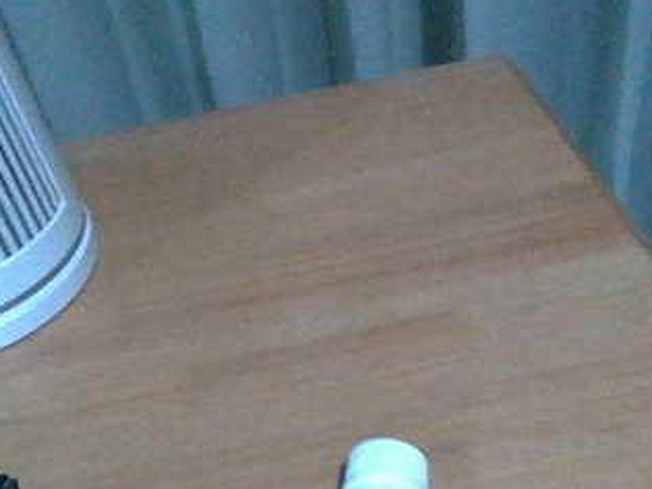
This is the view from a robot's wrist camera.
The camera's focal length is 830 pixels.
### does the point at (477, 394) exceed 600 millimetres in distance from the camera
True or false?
False

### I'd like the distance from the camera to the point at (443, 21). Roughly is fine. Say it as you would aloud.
Six hundred forty-seven millimetres

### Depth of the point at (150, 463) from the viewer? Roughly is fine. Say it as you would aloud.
Two hundred eighty-eight millimetres

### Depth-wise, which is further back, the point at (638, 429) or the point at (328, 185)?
The point at (328, 185)

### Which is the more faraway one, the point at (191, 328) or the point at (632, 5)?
The point at (632, 5)

